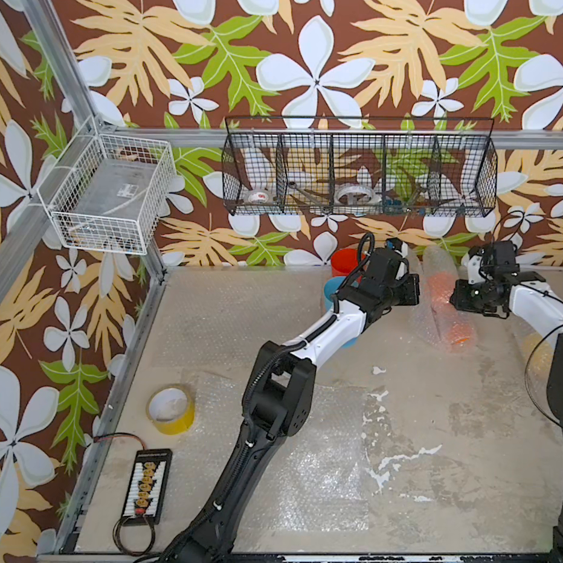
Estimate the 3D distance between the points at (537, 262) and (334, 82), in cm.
76.1
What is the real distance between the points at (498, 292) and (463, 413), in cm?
29.8
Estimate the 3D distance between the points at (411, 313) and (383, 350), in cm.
14.6
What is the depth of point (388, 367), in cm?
103.4
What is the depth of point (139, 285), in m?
1.194
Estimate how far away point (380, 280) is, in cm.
84.3
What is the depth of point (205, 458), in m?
0.891
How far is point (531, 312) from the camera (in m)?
0.732
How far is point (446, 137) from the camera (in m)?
0.933
